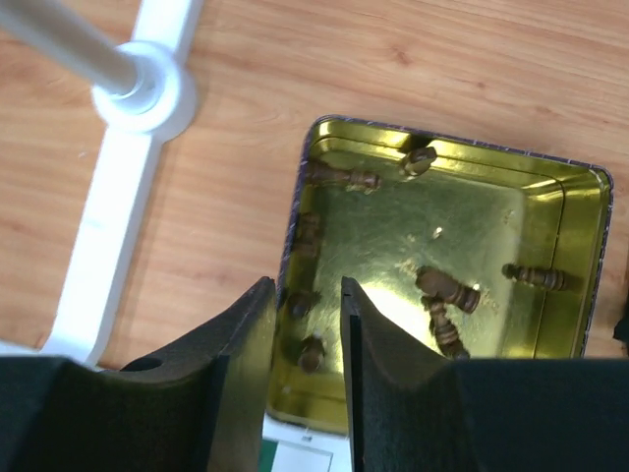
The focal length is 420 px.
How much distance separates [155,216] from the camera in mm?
285

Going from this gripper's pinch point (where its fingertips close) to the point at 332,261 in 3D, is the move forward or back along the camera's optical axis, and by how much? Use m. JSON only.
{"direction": "forward", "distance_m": 0.131}

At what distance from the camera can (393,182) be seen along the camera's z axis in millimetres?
277

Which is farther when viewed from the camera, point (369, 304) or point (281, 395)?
point (281, 395)

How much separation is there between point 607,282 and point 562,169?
0.095 metres

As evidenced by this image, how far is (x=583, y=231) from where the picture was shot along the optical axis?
245 mm

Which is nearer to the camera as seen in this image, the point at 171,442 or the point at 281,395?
the point at 171,442

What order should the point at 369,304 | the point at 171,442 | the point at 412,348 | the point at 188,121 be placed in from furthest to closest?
1. the point at 188,121
2. the point at 369,304
3. the point at 412,348
4. the point at 171,442

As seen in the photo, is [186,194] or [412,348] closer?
[412,348]

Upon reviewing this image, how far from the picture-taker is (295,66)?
0.281 meters

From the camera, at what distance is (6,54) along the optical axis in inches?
11.28

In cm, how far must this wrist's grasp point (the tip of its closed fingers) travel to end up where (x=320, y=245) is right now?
13.2

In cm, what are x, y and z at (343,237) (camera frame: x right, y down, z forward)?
(1.9, 0.1, 28.0)

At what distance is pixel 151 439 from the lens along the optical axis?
52 mm

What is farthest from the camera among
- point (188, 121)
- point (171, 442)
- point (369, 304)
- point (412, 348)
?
point (188, 121)

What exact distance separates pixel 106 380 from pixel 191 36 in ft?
0.932

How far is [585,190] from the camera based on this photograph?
0.245 m

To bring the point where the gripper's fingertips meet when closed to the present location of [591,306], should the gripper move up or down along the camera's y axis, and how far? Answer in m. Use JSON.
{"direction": "down", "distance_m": 0.020}

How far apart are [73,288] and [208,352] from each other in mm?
227

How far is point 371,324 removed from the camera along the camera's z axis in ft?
0.322

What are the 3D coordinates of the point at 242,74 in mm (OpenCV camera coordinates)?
(-48, -108, 282)

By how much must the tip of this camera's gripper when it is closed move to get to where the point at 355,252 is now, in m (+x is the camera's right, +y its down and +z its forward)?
(0.030, -0.008, 0.131)

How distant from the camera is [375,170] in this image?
277mm

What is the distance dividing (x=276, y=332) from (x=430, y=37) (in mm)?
220

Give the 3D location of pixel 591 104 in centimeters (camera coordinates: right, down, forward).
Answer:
(18.5, -8.8, 27.5)

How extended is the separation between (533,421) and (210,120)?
0.282m

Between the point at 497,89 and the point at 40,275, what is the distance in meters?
0.331
